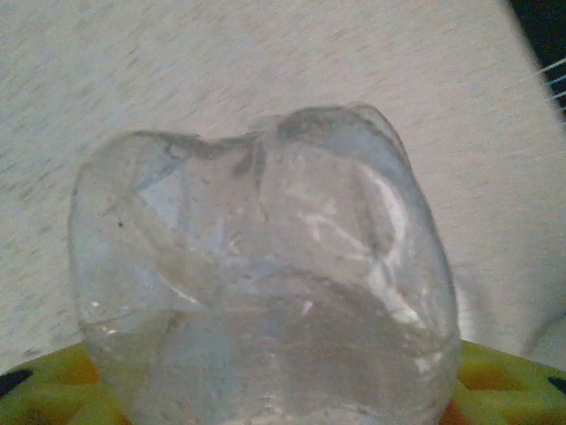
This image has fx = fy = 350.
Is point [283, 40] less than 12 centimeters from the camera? nope
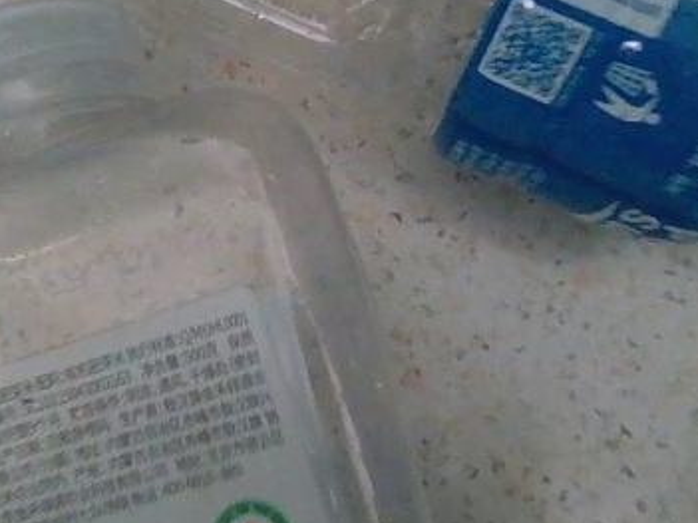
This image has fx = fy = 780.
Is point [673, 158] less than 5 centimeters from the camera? nope
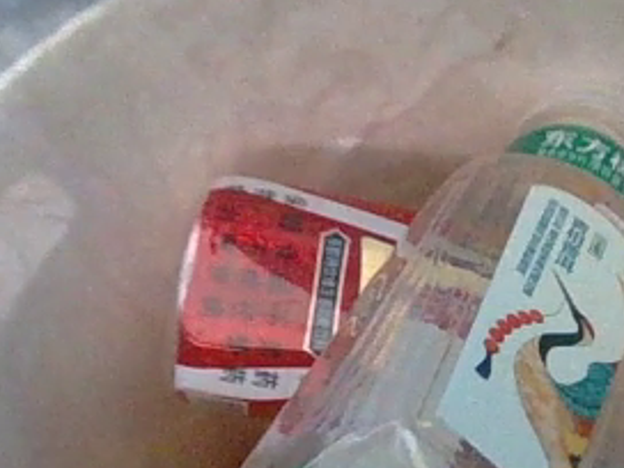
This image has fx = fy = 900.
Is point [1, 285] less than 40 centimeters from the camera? yep
